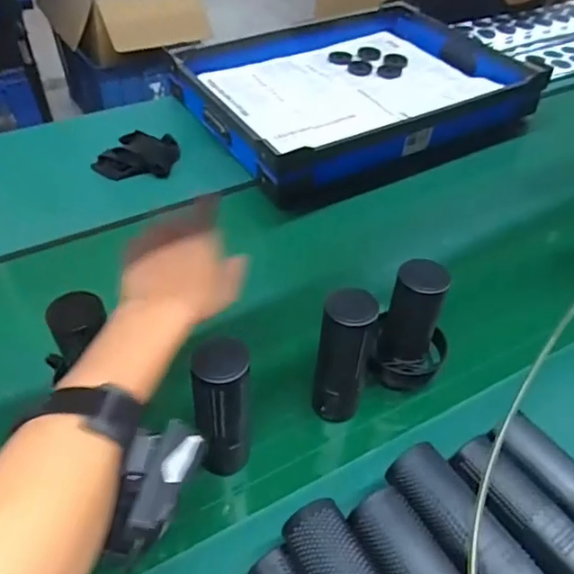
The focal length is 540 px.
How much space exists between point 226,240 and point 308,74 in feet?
1.786

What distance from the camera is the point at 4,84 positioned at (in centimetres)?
216.0

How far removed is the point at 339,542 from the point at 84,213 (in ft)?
3.245

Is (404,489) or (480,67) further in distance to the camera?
(480,67)

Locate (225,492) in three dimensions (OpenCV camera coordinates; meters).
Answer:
(-0.070, 0.232, 0.609)

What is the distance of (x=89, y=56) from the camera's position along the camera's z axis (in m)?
2.174

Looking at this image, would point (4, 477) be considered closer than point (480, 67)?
Yes

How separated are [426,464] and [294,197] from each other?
53.1 centimetres

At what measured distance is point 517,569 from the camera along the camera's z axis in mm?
431

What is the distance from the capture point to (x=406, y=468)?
0.486 metres

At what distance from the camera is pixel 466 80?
115.6 cm

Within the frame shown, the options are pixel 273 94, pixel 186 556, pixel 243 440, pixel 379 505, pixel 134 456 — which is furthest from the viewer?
pixel 273 94

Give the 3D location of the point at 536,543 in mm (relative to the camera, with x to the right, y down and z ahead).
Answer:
(226, 232, 494)

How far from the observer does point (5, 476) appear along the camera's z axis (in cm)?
26.6

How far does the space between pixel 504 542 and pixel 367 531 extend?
110mm

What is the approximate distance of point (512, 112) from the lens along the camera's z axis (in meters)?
1.040

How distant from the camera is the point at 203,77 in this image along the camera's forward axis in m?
1.153

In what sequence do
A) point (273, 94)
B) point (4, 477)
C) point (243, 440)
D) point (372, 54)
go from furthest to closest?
point (372, 54), point (273, 94), point (243, 440), point (4, 477)

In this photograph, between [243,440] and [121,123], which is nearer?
[243,440]

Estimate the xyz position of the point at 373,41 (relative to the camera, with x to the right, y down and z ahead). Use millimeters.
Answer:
(206, -583, 1305)

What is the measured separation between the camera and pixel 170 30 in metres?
2.161

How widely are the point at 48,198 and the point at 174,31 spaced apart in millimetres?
1281

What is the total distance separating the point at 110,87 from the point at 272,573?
2.183m
